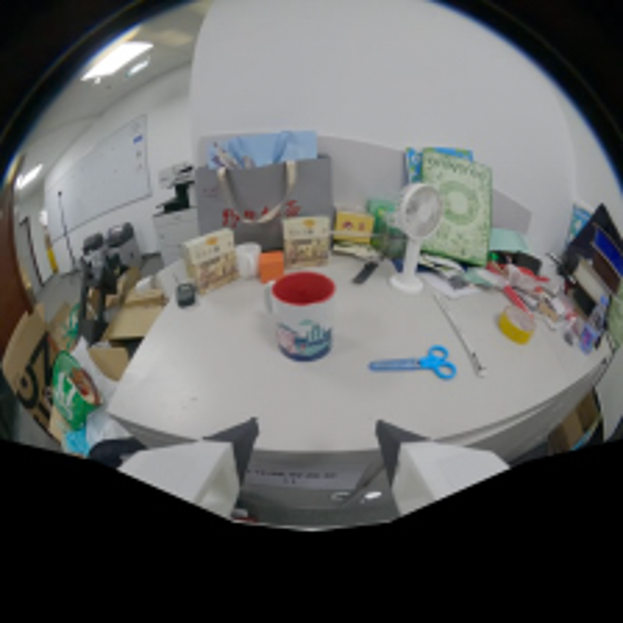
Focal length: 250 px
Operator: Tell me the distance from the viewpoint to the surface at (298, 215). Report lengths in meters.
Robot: Roughly 0.536 m
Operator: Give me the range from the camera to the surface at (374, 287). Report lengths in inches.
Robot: Roughly 19.0 in
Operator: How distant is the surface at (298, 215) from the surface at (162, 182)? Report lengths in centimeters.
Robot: Roughly 189.8 cm
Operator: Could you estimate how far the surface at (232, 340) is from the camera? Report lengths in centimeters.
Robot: Roughly 36.9 cm
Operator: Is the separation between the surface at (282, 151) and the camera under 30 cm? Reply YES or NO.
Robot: NO
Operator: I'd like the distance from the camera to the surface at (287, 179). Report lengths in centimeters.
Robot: Roughly 45.1 cm
